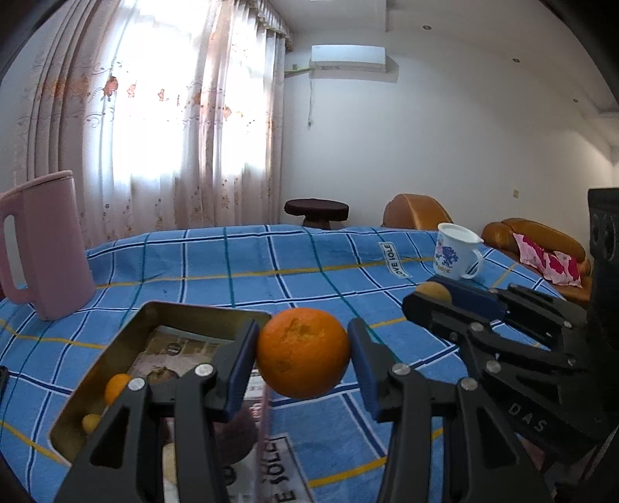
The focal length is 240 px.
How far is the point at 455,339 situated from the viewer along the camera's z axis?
96mm

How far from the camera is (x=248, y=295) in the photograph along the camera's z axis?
331 mm

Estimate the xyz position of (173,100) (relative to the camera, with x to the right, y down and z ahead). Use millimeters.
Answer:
(-711, -904, 922)

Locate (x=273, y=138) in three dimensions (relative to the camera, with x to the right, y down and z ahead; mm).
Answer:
(-296, -1270, 2135)

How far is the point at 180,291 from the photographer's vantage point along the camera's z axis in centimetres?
32.5

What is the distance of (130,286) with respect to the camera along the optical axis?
31.7 centimetres

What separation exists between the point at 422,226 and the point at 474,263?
938 millimetres

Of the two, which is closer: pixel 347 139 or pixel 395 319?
pixel 395 319

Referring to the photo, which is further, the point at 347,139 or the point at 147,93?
the point at 347,139

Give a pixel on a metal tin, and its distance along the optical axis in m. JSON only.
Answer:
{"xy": [115, 344], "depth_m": 0.157}

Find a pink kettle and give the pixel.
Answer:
(42,243)

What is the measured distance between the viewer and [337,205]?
2.168m

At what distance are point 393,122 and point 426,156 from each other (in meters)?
0.500

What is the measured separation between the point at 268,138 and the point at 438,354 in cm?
231.6

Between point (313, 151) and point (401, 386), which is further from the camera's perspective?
point (313, 151)

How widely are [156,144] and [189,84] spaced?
0.435 m

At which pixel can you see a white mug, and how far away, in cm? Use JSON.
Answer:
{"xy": [457, 252], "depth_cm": 38.7}

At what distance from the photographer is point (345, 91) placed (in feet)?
6.640

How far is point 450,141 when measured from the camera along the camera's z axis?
75.58 inches

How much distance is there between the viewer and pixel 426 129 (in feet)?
6.400
